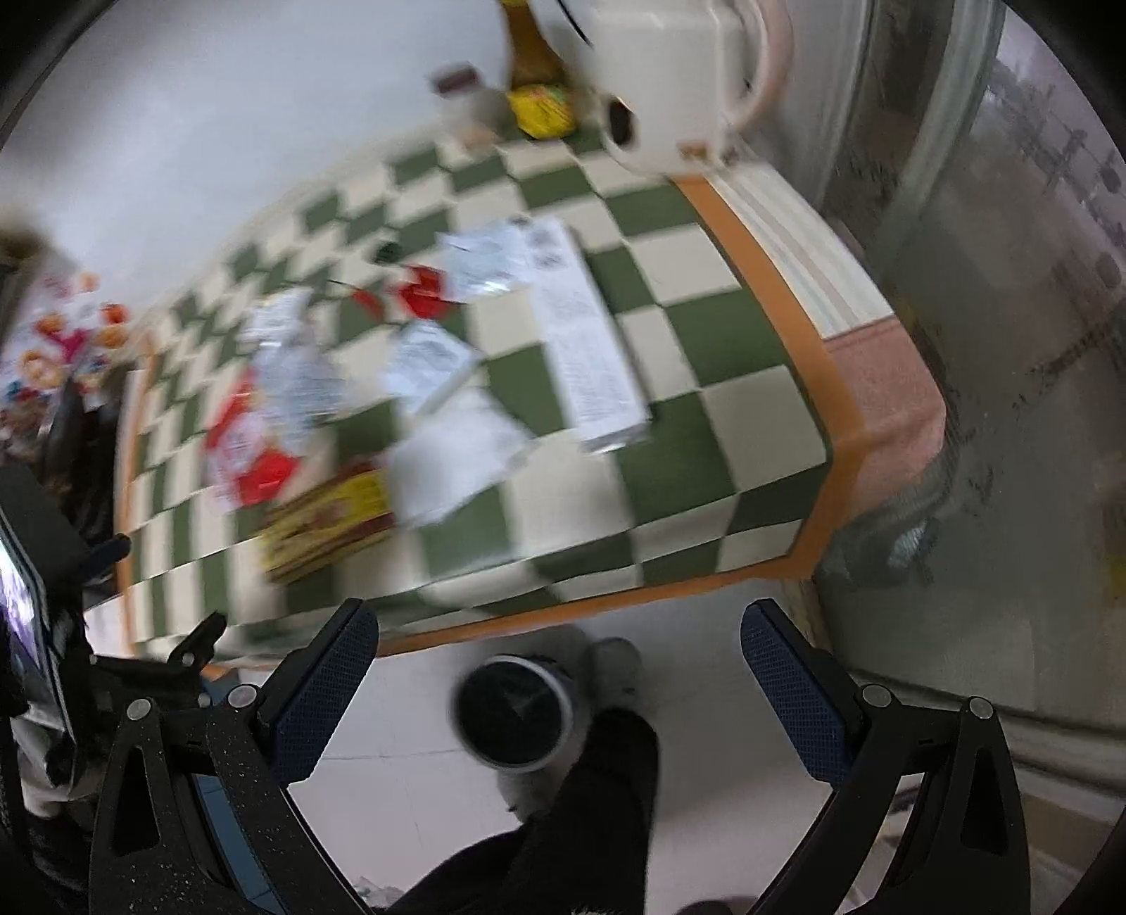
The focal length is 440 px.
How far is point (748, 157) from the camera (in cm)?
37.6
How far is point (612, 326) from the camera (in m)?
0.322
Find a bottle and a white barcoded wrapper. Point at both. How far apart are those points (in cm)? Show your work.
Bottle: pixel (541, 103), depth ≈ 36.8 cm
White barcoded wrapper: pixel (592, 373), depth ≈ 30.2 cm
Gap across the image ≈ 36.5 cm
Depth gap = 36.8 - 30.2 = 6.6 cm
Distance = √(gap across the image² + depth gap²) = √(36.5² + 6.6²) = 37.1 cm
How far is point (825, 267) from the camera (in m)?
0.314
